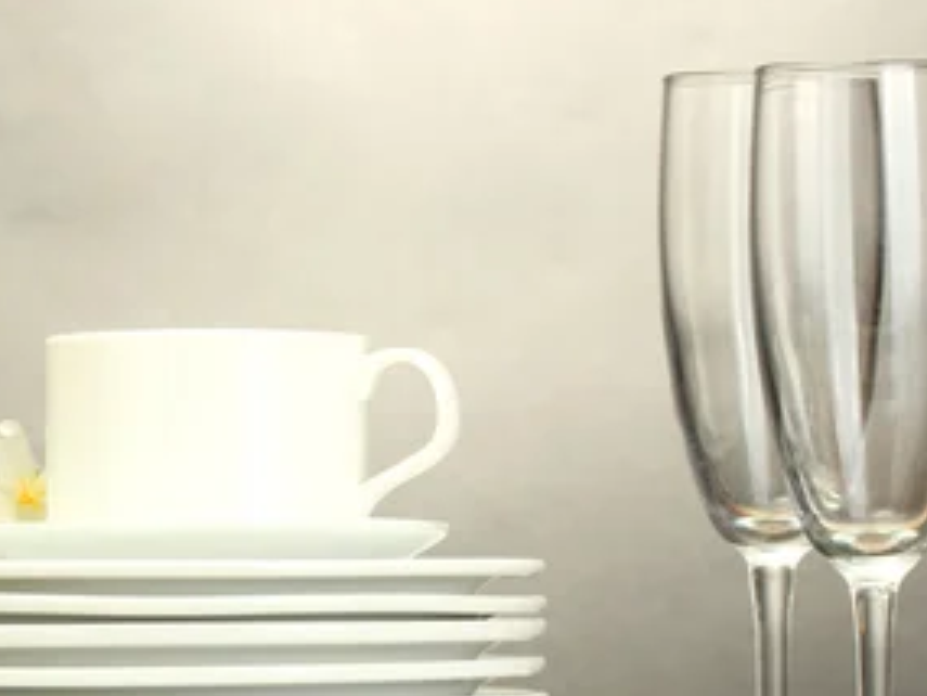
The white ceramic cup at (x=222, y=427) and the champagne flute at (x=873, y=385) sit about 15.8 cm from each other.
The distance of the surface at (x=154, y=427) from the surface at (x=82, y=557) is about 4.0 cm.
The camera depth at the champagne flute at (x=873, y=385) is 99.0 cm.
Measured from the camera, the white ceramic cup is 101.4 cm away.
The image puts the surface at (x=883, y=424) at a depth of 99.2 cm.
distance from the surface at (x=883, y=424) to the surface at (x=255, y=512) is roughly 15.4 cm
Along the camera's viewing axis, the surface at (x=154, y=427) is 101.7 cm out.
